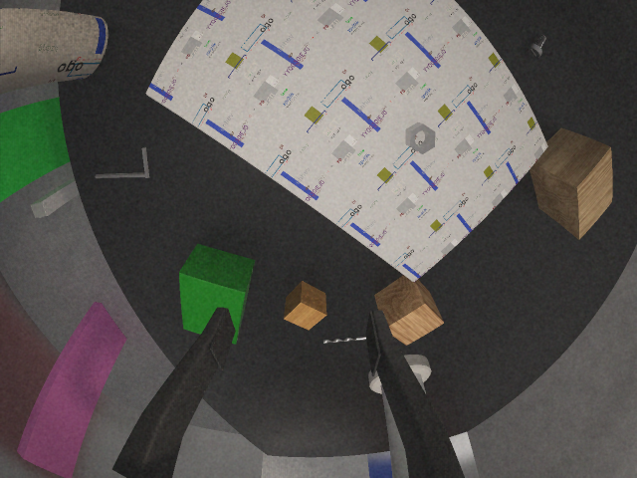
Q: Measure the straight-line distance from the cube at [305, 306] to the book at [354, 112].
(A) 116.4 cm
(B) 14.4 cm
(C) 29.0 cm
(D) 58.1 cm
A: B
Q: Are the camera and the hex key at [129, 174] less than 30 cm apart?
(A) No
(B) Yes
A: B
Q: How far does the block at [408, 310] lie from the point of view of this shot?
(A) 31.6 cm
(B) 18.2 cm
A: B
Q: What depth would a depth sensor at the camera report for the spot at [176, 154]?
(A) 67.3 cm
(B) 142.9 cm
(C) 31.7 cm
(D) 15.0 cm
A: D
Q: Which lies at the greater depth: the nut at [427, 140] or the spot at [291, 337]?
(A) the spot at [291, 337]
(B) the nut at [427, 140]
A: A
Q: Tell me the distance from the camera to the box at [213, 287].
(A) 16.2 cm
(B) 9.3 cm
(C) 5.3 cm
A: A
